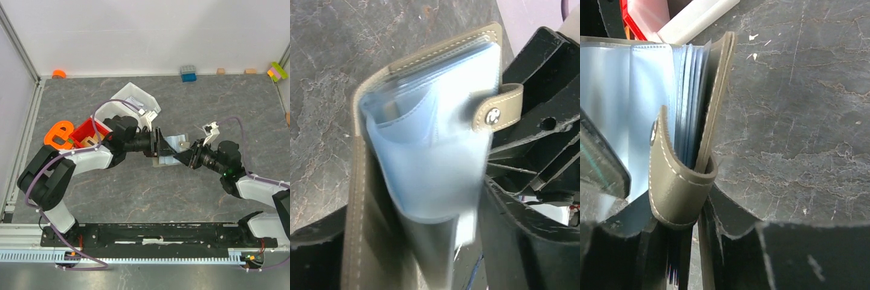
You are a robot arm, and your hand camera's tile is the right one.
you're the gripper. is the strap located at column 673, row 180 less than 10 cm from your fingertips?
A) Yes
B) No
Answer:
A)
